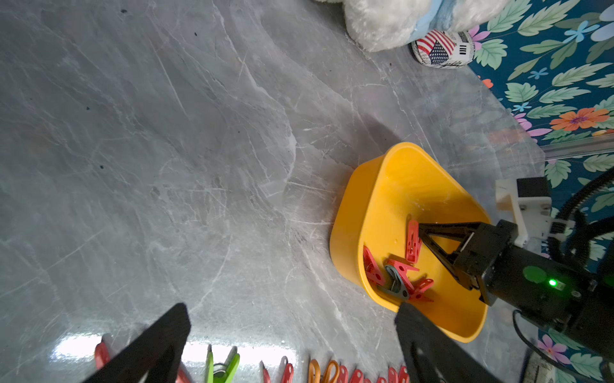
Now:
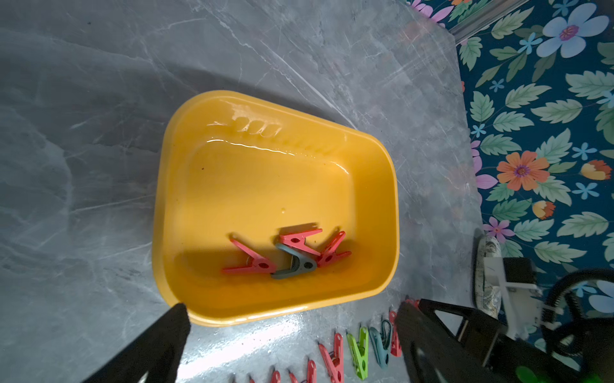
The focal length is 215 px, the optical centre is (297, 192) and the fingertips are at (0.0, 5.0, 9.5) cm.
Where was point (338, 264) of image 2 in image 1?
[423, 305]
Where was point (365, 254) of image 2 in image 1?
[447, 307]
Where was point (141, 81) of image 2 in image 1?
[343, 114]
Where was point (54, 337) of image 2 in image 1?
[256, 259]
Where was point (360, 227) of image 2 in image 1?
[445, 282]
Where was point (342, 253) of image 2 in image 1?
[427, 298]
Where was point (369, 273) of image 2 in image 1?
[454, 324]
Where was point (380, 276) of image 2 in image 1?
[461, 331]
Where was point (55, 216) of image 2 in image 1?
[280, 181]
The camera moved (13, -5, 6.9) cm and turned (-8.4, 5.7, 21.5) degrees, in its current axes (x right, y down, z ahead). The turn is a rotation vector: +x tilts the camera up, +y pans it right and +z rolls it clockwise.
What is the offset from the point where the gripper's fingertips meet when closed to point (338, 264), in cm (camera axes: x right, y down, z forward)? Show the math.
In image 1: (423, 305)
Lens distortion: small
Corrected for the turn = (423, 305) rotated by (8.4, -5.7, -21.5) degrees = (415, 219)
Disparity in x = 415 - 338 = 77 px
Pixels from centre = 415 - 297 = 118 px
Depth = (focal length × move right - pixels from centre × move ahead) / disparity = (215 × 13 - 118 × 6.9) / 77 = (2795 - 814.2) / 77 = 1980.8 / 77 = 25.7 cm
Right of the camera ≈ 5.0 cm
Down from the camera ≈ 8.1 cm
From the fingertips = (right, down, depth) - fingertips = (5.0, 8.1, 25.7) - (0.0, 5.0, 9.5) = (5.0, 3.1, 16.2) cm
Between the fingers? no
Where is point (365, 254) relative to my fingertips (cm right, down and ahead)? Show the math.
In image 1: (447, 307)
Lens distortion: small
Corrected for the turn = (447, 307) rotated by (8.4, -5.7, -21.5) degrees = (434, 213)
Disparity in x = 434 - 365 = 69 px
Pixels from centre = 434 - 297 = 137 px
Depth = (focal length × move right - pixels from centre × move ahead) / disparity = (215 × 13 - 137 × 6.9) / 69 = (2795 - 945.3) / 69 = 1849.7 / 69 = 26.8 cm
Right of the camera ≈ 8.4 cm
Down from the camera ≈ 7.2 cm
From the fingertips = (right, down, depth) - fingertips = (8.4, 7.2, 26.8) - (0.0, 5.0, 9.5) = (8.4, 2.2, 17.3) cm
Between the fingers? no
